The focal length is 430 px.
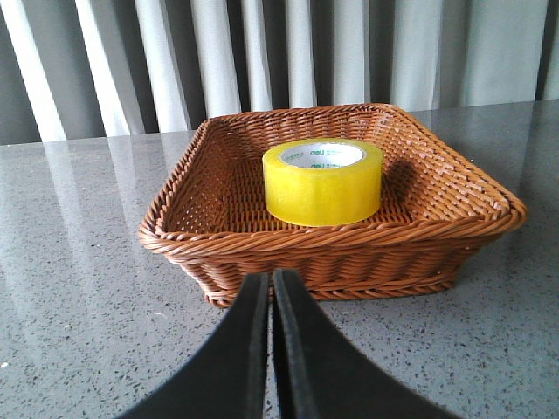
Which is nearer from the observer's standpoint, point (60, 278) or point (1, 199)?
point (60, 278)

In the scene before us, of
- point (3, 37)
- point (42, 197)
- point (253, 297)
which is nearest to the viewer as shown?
point (253, 297)

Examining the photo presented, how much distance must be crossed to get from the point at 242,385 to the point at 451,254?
9.42 inches

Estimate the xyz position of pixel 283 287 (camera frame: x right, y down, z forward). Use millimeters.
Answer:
(1, 22, 99)

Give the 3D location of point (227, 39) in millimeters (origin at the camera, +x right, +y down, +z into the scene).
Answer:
(-88, -253, 723)

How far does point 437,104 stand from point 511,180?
0.342m

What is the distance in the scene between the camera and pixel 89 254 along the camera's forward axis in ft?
1.261

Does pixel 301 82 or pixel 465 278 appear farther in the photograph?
pixel 301 82

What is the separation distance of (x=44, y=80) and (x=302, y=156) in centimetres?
52.6

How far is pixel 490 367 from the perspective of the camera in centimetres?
23.8

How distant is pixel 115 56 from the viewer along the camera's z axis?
2.348 feet

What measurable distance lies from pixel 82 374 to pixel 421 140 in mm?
337

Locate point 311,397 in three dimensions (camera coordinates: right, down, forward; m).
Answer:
(0.004, 0.030, 0.062)

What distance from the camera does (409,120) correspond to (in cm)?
46.9

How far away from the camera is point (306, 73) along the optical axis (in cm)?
74.1

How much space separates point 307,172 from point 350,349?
0.272 m

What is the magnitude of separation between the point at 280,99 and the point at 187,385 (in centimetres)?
74.0

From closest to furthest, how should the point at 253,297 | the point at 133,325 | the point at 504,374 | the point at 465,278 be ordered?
1. the point at 253,297
2. the point at 504,374
3. the point at 133,325
4. the point at 465,278

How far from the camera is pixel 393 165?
0.458m

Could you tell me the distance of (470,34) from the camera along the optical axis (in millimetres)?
755

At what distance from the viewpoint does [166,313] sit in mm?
299

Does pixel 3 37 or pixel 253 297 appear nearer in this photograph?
pixel 253 297

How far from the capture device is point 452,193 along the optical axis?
1.083 ft
